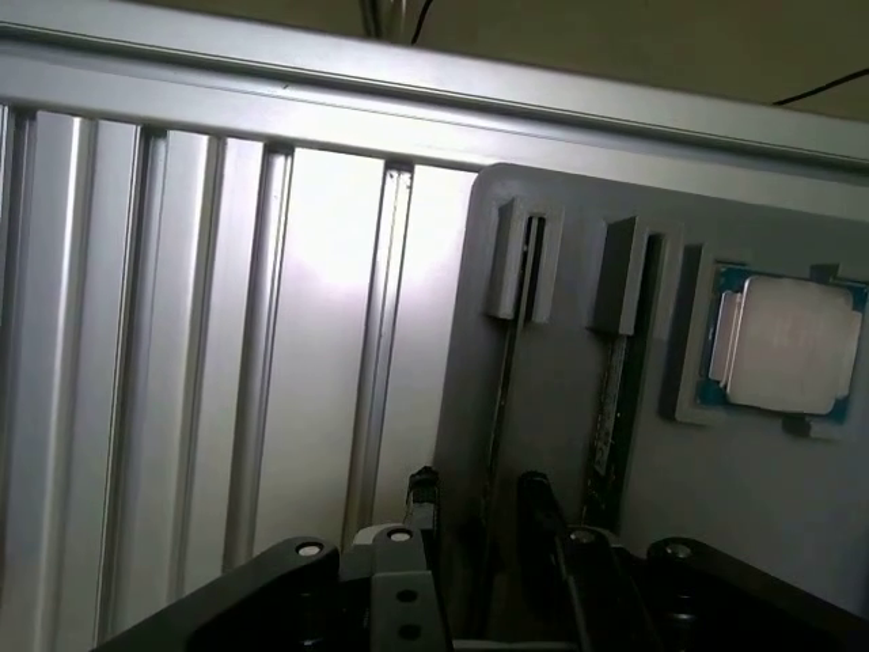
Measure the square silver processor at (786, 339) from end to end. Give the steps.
Real size: about 4.1 cm
Opposite edges: (775, 409), (796, 280)
Size in pixels = sqrt((796 - 775)^2 + (409 - 280)^2) = 131 px
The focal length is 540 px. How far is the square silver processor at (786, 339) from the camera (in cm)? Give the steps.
Depth = focal length * real size / size in pixels = 540 * 4.1 / 131 = 16.9 cm
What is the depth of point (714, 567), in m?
0.093
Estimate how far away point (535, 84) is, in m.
0.177
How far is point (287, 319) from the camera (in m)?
0.178
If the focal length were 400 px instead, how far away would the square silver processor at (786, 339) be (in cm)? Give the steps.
Depth = focal length * real size / size in pixels = 400 * 4.1 / 131 = 12.5 cm
